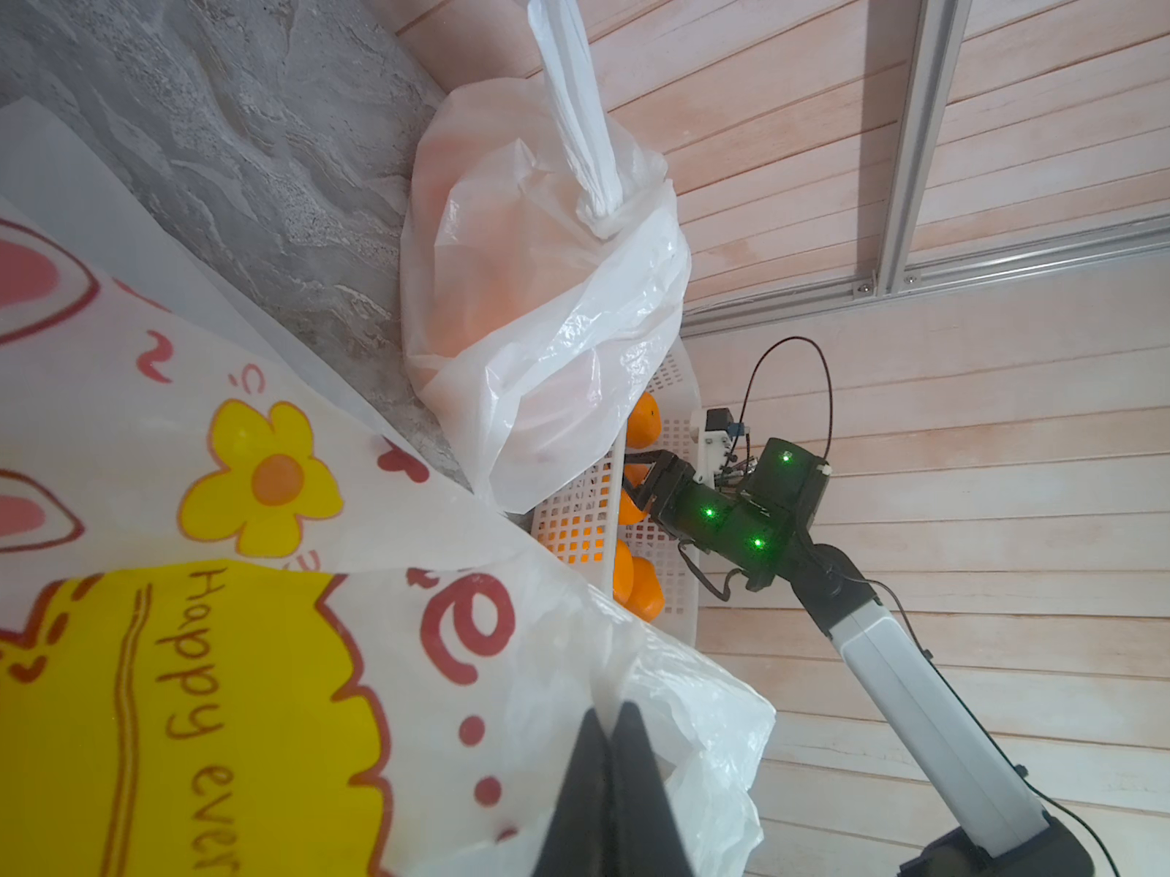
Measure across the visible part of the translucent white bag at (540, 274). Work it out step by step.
Actual span ≈ 23.4 cm
Edges: (443, 105), (624, 421)
Span in the image = √((624 − 443)² + (421 − 105)²) = 364 px
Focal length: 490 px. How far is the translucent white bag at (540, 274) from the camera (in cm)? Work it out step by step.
Depth = focal length × actual span ÷ span in the image = 490 × 23.4 ÷ 364 = 31.5 cm
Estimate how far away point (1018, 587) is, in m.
0.638
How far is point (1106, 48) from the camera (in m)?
0.423
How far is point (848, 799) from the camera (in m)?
0.671
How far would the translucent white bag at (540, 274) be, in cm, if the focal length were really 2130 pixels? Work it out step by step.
Depth = focal length × actual span ÷ span in the image = 2130 × 23.4 ÷ 364 = 136.9 cm
